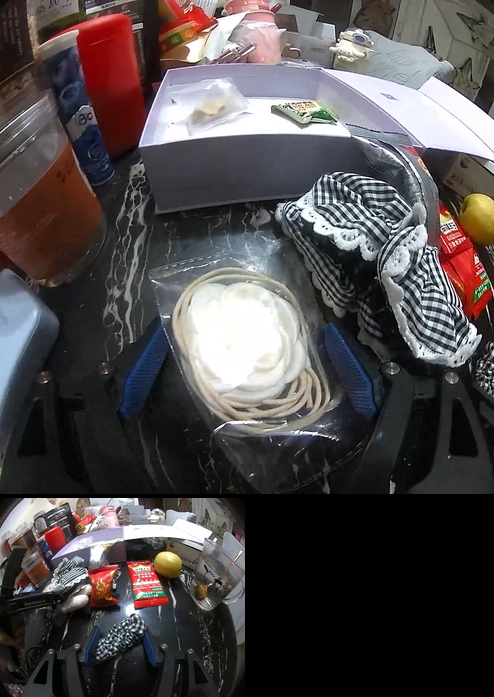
Input: From where this photo was taken, how far away is the spot at pixel <169, 528>? No need to be exact.
Output: I'd estimate 225 mm.
Input: Distance of the red snack packet at pixel <146, 583> from the lens? No need to be exact.
Output: I'd estimate 162 mm.
Input: The spot at pixel <138, 545> — depth? No need to be exact.
Output: I'd say 287 mm.
